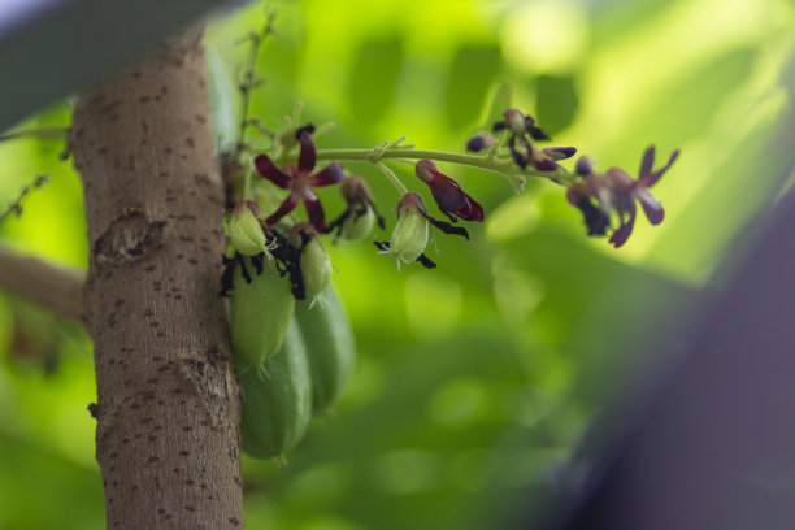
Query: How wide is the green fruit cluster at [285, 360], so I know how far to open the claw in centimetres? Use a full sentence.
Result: A grasp on the green fruit cluster at [285, 360] requires a jaw opening of about 3.2cm.
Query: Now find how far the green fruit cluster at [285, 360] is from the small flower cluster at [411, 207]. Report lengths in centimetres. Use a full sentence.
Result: distance from the small flower cluster at [411, 207] to the green fruit cluster at [285, 360] is roughly 6.8cm
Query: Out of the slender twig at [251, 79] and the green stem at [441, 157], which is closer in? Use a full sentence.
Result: Of the slender twig at [251, 79] and the green stem at [441, 157], the camera is closer to the green stem.
